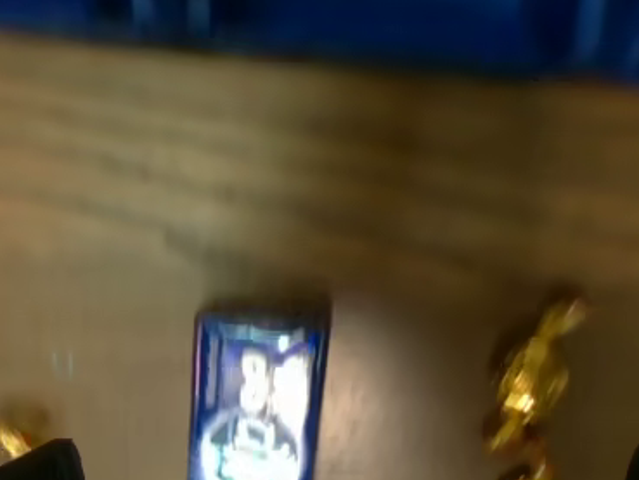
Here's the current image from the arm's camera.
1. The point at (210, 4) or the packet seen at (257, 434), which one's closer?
the point at (210, 4)
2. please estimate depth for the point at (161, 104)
18.1 cm
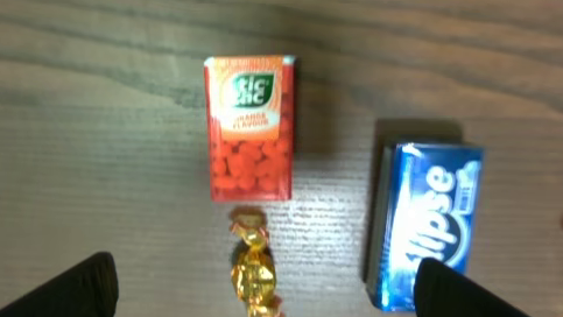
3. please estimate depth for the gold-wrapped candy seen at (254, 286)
18.0 cm
